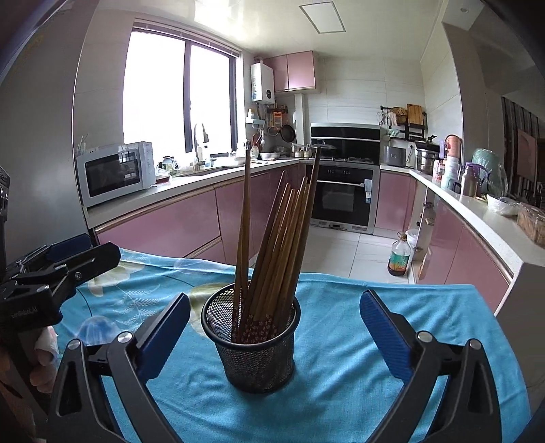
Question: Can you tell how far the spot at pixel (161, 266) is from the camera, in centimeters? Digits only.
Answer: 41.2

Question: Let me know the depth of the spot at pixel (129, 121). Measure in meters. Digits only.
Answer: 1.085

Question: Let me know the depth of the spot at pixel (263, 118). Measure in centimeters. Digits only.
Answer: 238.7

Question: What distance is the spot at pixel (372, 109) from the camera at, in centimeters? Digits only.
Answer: 208.9

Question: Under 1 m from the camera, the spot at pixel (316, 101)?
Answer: no

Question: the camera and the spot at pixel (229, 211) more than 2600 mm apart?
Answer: no

